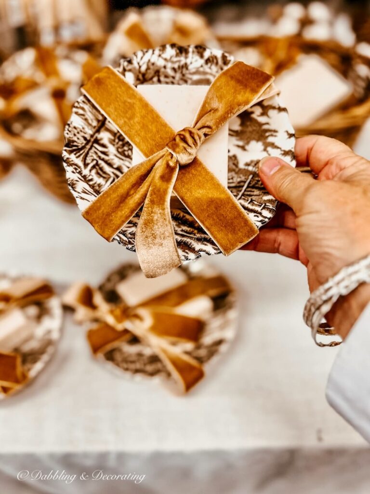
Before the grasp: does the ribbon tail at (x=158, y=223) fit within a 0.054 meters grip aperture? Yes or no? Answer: yes
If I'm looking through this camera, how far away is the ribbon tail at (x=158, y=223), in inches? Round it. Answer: 16
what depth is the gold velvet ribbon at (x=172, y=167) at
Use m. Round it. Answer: 0.42
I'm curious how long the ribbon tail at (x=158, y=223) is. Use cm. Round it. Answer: 8
